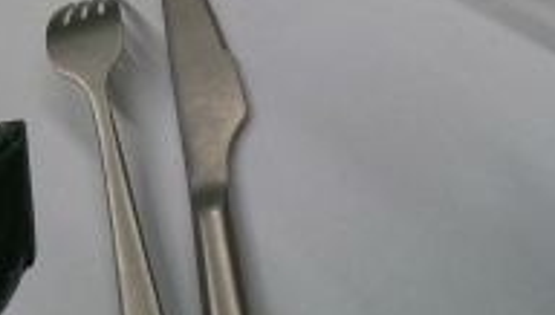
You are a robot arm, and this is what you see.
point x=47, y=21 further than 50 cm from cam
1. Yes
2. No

2

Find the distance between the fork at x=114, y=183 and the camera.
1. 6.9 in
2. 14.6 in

1

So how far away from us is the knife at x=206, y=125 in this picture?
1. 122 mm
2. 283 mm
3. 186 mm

3

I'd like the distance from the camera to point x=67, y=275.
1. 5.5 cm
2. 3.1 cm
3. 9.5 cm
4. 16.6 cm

4

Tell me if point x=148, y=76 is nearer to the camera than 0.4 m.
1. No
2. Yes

2

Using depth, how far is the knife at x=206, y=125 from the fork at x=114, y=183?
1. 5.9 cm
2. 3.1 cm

2

